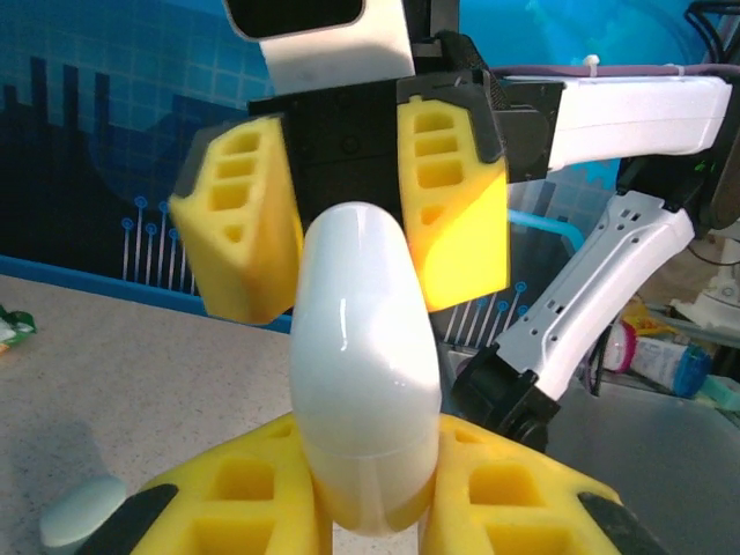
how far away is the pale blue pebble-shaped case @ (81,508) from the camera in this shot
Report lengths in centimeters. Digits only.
32.6
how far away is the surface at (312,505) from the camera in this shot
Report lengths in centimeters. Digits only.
5.9
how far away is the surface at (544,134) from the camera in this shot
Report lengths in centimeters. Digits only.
24.5
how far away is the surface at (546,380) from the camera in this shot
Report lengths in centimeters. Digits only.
38.5
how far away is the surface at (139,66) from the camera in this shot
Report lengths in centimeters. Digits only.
61.5
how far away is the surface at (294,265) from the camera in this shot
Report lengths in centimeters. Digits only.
13.1
